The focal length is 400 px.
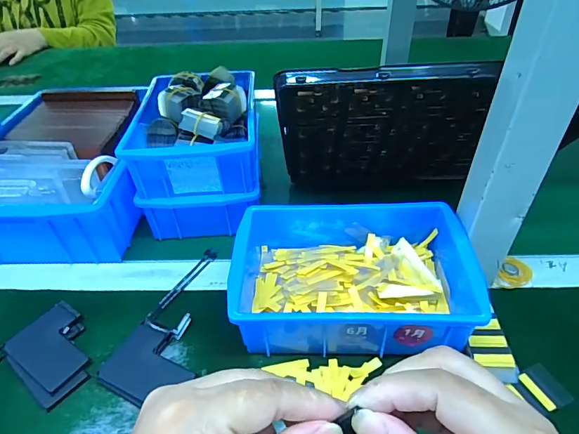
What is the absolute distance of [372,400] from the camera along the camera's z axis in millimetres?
169

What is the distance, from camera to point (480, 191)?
323 mm

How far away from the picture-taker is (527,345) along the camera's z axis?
337 millimetres

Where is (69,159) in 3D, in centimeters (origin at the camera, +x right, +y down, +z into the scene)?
(-25.9, -6.8, 46.6)

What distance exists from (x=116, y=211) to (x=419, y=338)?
0.32 metres

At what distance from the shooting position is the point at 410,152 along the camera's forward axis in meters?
0.44

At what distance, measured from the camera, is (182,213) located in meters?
0.44

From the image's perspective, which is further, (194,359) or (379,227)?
(379,227)

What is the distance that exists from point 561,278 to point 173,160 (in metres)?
0.40

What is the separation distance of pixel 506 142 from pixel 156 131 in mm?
338

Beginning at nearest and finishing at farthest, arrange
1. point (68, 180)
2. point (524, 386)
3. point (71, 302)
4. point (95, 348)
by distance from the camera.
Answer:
point (524, 386) < point (95, 348) < point (71, 302) < point (68, 180)

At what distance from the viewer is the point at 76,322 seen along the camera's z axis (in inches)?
14.26

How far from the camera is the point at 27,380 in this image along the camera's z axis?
12.62 inches

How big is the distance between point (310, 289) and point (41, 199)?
0.30m

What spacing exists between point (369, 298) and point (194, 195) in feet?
0.68

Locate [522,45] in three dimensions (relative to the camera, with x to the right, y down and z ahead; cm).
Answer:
(15.2, -11.2, 25.9)

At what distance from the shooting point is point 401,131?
0.39 m

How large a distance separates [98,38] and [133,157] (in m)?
1.00

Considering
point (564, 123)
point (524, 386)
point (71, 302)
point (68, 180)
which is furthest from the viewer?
point (68, 180)

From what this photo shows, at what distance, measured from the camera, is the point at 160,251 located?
45.0 cm

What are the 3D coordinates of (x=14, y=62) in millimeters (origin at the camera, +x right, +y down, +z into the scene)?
(-658, -369, 945)

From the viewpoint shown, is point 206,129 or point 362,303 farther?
point 206,129

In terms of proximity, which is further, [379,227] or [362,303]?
[379,227]
